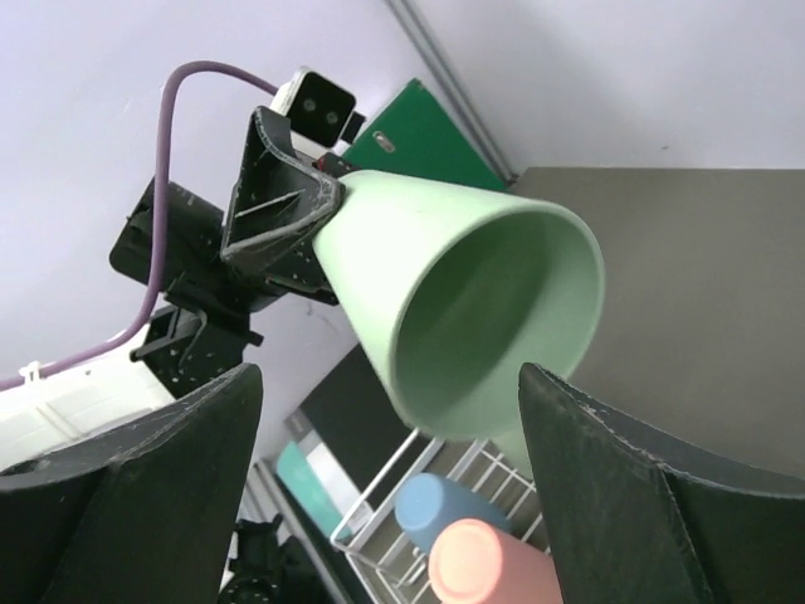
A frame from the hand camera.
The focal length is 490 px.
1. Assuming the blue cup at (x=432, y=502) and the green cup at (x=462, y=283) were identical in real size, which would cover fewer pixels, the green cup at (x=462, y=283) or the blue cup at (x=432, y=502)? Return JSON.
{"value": "the blue cup"}
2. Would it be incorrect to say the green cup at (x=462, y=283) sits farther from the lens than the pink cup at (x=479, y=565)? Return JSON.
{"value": "yes"}
